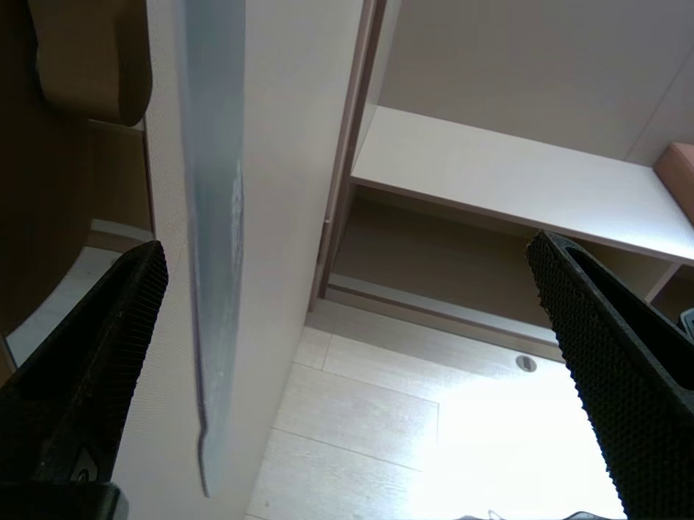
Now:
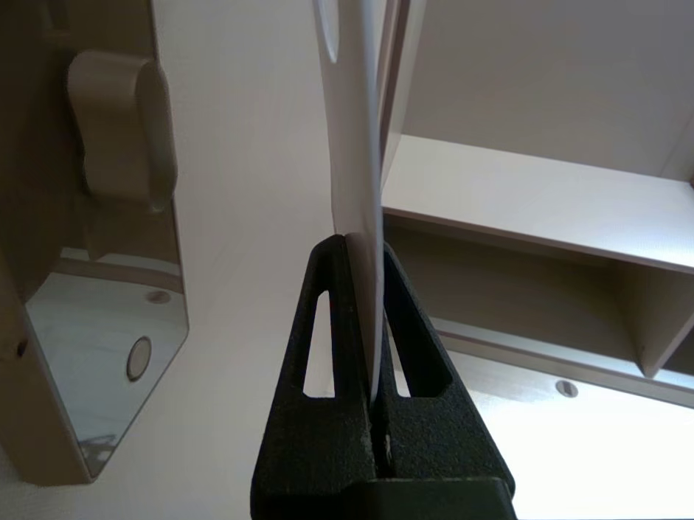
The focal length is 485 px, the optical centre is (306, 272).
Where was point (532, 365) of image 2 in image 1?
[495, 340]
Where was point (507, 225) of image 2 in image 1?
[478, 201]
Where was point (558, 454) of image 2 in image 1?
[515, 426]
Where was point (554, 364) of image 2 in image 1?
[516, 340]
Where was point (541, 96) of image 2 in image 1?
[518, 74]
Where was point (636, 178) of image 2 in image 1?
[603, 161]
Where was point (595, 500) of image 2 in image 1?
[547, 469]
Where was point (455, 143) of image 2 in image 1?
[431, 117]
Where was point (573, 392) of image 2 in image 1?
[532, 367]
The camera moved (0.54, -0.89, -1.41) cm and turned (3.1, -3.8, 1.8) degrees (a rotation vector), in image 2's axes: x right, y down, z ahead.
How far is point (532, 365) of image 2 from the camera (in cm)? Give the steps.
Match in image 1: (495, 340)
Lens distortion: small
With the camera's turn undone = (495, 340) rotated by (-3.1, 3.8, -1.8) degrees = (538, 363)
Shift in x = 538 - 532 = 6 px, too small to triangulate
Depth by eye ≈ 128.3 cm
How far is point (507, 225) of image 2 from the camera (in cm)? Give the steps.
Match in image 1: (478, 201)
Lens distortion: small
With the camera's turn undone = (478, 201) rotated by (-3.1, 3.8, -1.8) degrees = (512, 220)
Shift in x = 512 - 507 = 5 px, too small to triangulate
Depth by eye ≈ 111.0 cm
